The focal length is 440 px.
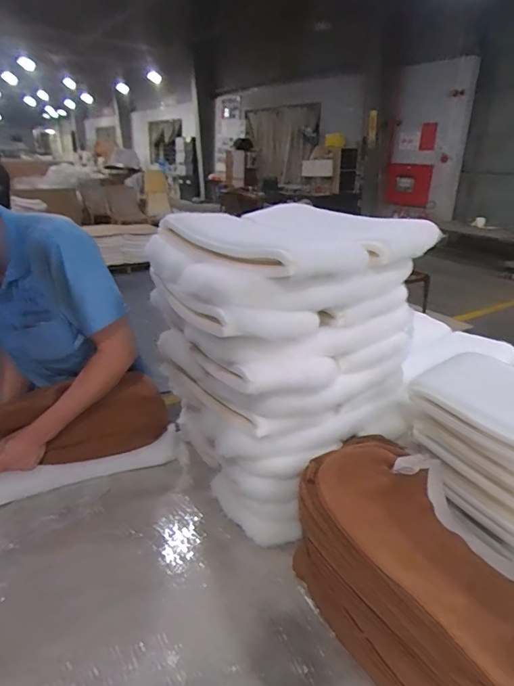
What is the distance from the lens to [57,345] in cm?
101.7

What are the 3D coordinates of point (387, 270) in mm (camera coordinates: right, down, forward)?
(253, -139, 853)

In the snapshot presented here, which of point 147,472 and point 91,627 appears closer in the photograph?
point 91,627

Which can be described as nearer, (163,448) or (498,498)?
(498,498)

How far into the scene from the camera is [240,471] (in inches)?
36.38

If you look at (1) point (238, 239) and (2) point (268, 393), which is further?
(1) point (238, 239)

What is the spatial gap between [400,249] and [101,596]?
874 mm

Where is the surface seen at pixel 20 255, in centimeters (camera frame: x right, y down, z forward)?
(-47.4, -17.6, 88.5)

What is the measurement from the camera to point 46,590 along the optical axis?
0.836 metres

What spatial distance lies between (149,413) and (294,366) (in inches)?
21.16

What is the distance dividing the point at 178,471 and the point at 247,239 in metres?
0.610

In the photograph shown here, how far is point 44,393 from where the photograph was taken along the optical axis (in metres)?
1.013

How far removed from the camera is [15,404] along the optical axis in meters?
1.002

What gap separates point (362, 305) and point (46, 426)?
742 mm

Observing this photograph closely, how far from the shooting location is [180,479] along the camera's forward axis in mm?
1116

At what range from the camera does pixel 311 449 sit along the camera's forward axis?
2.996 feet

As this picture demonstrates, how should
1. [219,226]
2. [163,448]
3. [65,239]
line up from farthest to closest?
[163,448] → [219,226] → [65,239]

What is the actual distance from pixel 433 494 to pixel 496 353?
0.679 m

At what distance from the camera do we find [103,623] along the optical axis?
0.791m

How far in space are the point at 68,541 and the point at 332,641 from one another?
1.839 ft

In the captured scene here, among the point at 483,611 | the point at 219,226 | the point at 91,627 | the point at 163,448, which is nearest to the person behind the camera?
the point at 483,611

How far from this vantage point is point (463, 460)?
0.828 metres

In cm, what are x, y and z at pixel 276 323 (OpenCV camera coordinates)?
(3.4, -3.3, 75.8)
